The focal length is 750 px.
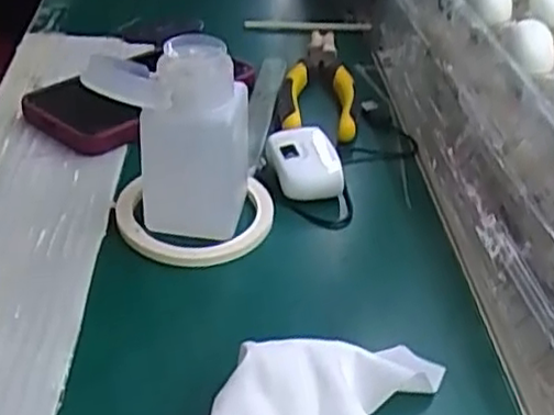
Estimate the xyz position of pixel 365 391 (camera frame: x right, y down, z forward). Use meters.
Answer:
(0.039, 0.082, 0.332)

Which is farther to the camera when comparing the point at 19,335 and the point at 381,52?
the point at 381,52

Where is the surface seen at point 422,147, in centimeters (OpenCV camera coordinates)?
(10.4, -4.3, 53.2)

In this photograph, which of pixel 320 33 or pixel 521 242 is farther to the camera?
pixel 320 33

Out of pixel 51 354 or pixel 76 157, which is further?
pixel 76 157

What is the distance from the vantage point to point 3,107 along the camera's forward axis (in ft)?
1.773

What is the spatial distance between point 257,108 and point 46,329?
0.251 m

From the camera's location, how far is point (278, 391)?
1.031 ft

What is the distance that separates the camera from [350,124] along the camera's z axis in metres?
0.518

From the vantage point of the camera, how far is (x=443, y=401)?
0.350 meters

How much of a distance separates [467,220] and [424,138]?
10.9 cm

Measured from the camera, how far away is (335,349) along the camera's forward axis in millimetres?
336

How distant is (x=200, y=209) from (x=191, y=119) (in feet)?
0.329

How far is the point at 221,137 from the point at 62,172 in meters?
0.129

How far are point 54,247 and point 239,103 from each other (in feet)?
0.415

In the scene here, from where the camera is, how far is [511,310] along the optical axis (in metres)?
0.392

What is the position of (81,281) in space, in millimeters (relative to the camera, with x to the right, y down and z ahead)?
(-101, 39, 393)

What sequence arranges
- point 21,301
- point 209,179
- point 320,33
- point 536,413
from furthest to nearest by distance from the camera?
point 320,33, point 209,179, point 21,301, point 536,413

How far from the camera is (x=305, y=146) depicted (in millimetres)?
478

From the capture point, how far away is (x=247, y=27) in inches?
26.49

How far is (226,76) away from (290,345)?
146mm

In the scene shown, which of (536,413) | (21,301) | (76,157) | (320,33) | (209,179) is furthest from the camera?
(320,33)

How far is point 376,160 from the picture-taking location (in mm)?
510
